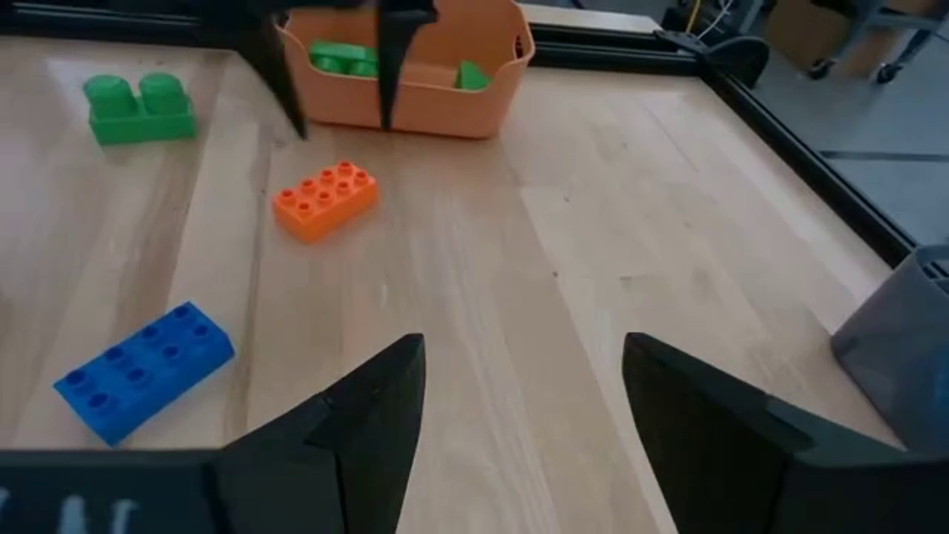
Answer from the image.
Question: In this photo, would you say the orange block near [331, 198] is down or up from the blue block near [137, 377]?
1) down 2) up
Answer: 2) up

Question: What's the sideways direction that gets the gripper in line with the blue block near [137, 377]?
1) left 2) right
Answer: 1) left

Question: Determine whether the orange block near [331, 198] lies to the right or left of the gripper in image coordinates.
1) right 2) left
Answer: 2) left

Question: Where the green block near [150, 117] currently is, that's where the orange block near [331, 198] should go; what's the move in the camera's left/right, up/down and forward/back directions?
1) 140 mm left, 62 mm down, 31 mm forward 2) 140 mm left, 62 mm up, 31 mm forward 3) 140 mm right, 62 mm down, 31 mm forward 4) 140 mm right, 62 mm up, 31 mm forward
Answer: 2) 140 mm left, 62 mm up, 31 mm forward

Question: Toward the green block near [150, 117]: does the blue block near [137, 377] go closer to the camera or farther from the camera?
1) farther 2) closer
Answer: 1) farther

